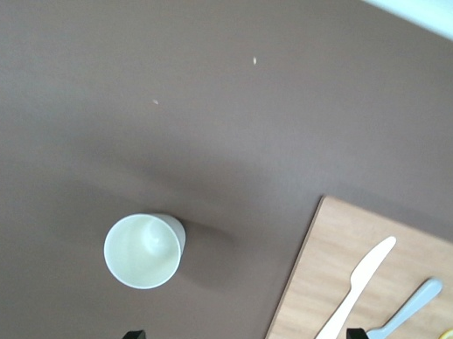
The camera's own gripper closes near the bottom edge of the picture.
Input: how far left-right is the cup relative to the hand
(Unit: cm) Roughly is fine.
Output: 14 cm left
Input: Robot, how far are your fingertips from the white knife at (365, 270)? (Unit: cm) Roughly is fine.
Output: 29 cm
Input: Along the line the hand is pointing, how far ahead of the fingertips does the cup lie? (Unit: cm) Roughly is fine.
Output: 25 cm
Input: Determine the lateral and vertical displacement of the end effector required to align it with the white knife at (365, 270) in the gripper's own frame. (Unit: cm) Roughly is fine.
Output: 13 cm right, 4 cm down
